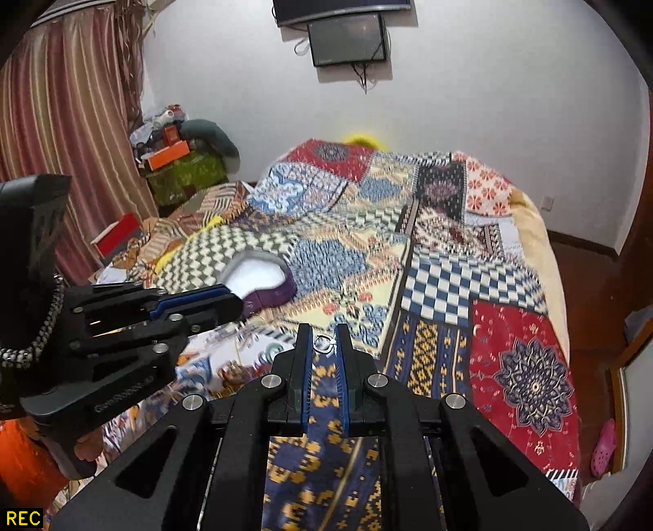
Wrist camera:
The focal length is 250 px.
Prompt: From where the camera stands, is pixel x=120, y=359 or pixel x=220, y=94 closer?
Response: Depth-wise, of pixel x=120, y=359 and pixel x=220, y=94, the nearer is pixel x=120, y=359.

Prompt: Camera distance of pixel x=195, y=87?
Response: From where the picture was taken, pixel x=195, y=87 is about 1.327 metres away.

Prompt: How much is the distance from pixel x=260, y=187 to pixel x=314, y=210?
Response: Measured point to point, pixel x=260, y=187 and pixel x=314, y=210 are 0.153 metres apart.

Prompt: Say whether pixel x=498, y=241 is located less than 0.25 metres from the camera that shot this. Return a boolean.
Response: false

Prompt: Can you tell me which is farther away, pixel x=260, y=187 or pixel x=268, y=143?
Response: Measured from the camera, the farther of pixel x=260, y=187 and pixel x=268, y=143 is pixel x=268, y=143.

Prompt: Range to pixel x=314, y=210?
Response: As far as I can tell, pixel x=314, y=210 is 0.560 metres from the camera.

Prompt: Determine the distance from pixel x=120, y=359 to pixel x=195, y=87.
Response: As the crow flies, pixel x=120, y=359 to pixel x=195, y=87 is 2.032 metres.

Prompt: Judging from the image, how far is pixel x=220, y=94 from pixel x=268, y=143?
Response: Straight-line distance, pixel x=220, y=94 to pixel x=268, y=143: 0.530 metres.

